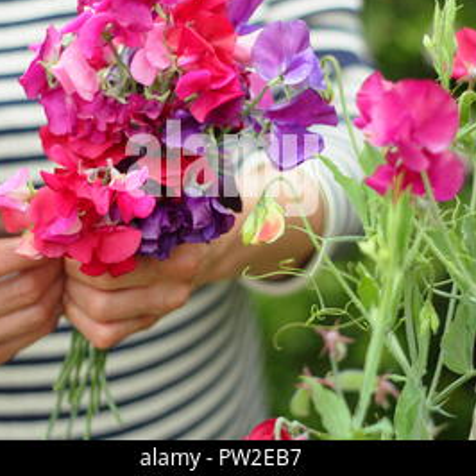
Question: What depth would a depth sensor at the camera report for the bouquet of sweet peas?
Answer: 34 inches

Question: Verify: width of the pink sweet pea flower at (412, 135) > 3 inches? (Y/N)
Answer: N

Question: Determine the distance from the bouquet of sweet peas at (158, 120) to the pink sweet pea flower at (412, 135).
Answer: 7 inches

